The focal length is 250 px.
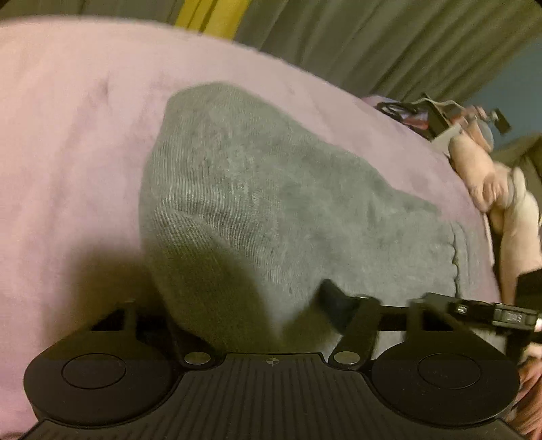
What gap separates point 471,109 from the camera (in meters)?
1.022

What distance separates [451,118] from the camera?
1125 millimetres

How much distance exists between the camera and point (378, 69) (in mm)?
1012

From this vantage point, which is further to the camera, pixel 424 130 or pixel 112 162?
pixel 424 130

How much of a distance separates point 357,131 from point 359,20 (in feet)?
2.810

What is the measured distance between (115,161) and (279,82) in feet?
0.856

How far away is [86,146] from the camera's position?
141 millimetres

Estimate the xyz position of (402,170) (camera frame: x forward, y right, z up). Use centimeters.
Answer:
(36.7, 21.2, 8.5)

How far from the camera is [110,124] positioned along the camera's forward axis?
156mm

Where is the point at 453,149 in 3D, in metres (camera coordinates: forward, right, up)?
(0.589, 0.538, 0.218)

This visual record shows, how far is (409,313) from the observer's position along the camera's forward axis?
0.079 metres

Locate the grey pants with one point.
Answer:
(271, 202)

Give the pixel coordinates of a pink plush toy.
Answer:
[491, 182]

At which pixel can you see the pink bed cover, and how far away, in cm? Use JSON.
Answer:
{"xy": [68, 135], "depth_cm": 13.5}

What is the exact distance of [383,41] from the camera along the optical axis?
0.859 m

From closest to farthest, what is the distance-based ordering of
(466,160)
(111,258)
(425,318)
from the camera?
(425,318)
(111,258)
(466,160)

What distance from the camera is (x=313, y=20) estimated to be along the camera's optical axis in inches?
30.13

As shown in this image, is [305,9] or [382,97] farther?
[382,97]

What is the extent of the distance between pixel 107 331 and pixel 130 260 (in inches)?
3.06

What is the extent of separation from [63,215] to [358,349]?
0.172 meters
